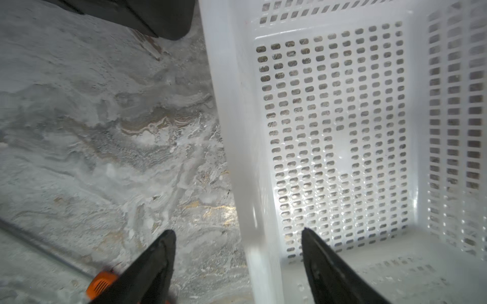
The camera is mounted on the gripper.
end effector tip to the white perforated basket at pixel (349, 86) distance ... 0.197 m.
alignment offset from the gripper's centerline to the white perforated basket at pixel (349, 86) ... Right: 0.126 m and up: 0.055 m.
